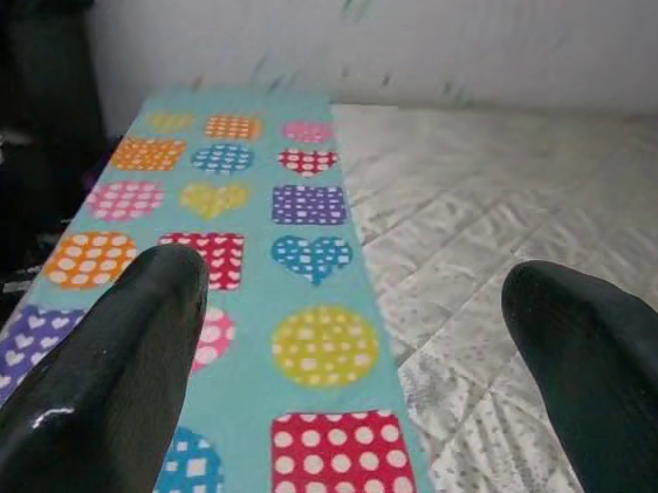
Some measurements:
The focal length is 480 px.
depth to the point at (539, 312) (millimeters): 90
the point at (539, 312) distance from the point at (576, 166) (millimeters): 1168
camera range to the point at (336, 118) (millimeters): 1226
the point at (617, 193) distance from lens (millimeters): 1006
